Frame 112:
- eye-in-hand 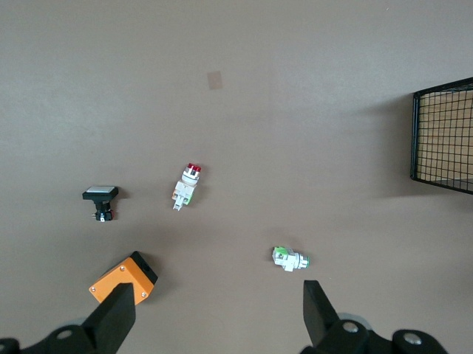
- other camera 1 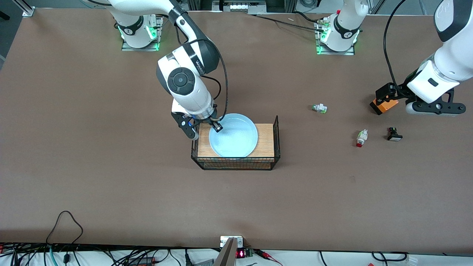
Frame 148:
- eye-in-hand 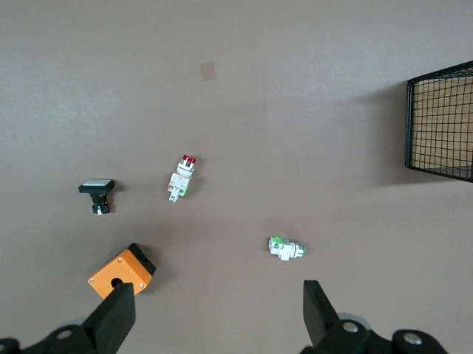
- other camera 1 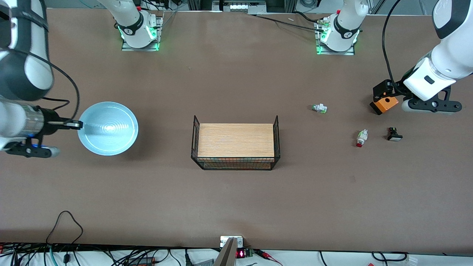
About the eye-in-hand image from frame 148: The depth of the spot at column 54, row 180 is 52.4 cm.
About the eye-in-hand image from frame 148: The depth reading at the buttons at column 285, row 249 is 51.6 cm.
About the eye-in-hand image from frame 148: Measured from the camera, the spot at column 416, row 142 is 51.2 cm away.
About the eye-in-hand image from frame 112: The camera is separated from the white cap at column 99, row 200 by 49.2 cm.
